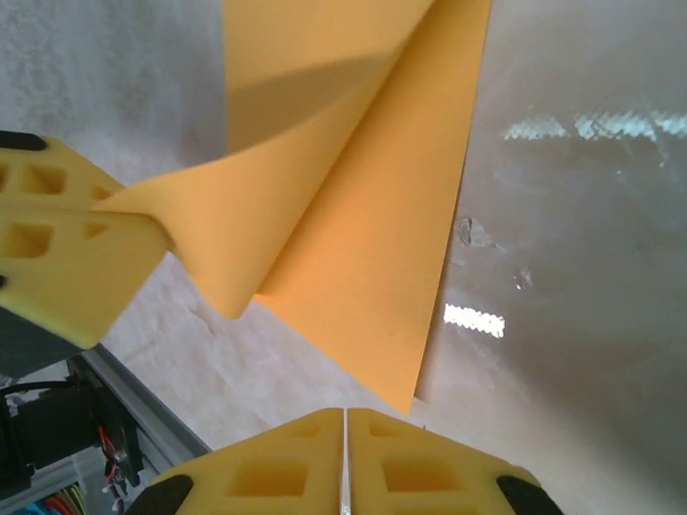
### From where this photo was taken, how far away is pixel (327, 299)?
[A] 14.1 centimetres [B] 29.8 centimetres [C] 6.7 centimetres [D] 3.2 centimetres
[A]

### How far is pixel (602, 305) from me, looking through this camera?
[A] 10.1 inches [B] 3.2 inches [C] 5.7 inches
[B]

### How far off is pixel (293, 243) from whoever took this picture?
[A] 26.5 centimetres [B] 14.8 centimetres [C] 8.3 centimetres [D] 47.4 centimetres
[B]

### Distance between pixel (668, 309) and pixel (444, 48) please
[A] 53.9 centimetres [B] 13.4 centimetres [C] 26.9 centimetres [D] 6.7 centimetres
[D]

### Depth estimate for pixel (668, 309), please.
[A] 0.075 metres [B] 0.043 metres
[A]

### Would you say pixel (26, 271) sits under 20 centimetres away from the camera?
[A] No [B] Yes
[B]

